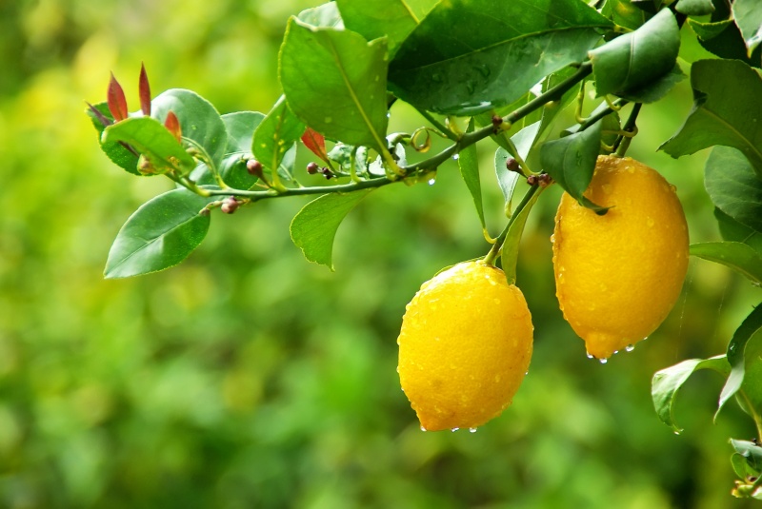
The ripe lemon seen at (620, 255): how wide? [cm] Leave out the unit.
6.1
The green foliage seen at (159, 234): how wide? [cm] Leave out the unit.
3.2
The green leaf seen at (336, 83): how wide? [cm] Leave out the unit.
4.7
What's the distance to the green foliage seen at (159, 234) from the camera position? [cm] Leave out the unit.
64.3
